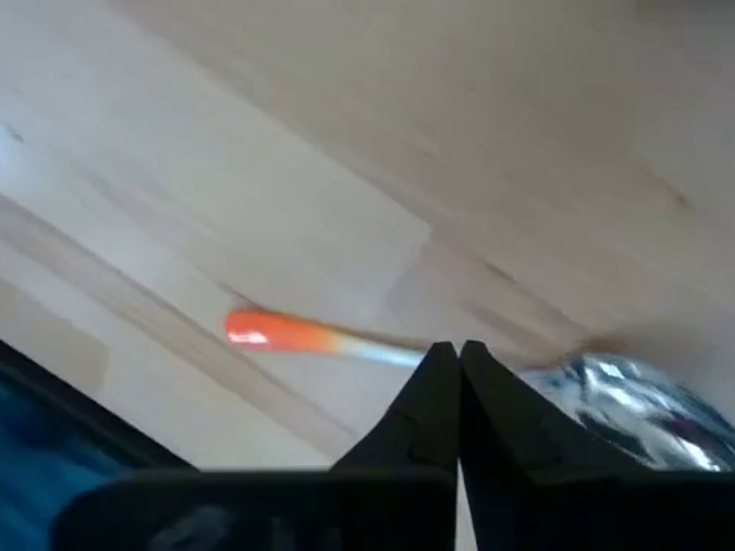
<question>what depth is the small orange-handled metal spoon at pixel (601, 401) at
Measure in centimetres. No need to be exact. Don't use digits.</question>
<answer>Fourteen centimetres</answer>
<question>Can you tell how far pixel (43, 384) is from the camera, in centimetres? No need to be exact. Don't use digits.</question>
<answer>Twenty-seven centimetres</answer>
<question>pixel (77, 409) vs pixel (251, 205), which is further away</question>
<answer>Pixel (77, 409)</answer>
<question>Which is closer: pixel (697, 380), pixel (37, 309)?</question>
<answer>Pixel (697, 380)</answer>
<question>How far are pixel (651, 147) and the small orange-handled metal spoon at pixel (601, 401) from each other, in centimetres? No need to be exact. Don't use digits.</question>
<answer>Seven centimetres</answer>
<question>Any idea how far pixel (43, 384) is from pixel (218, 39), in centimetres? No need to be exact. Don't use digits.</question>
<answer>Twenty-two centimetres</answer>
<question>I need to know if pixel (651, 147) is closer than 4.6 centimetres to the camera. Return a boolean.</question>
<answer>False</answer>
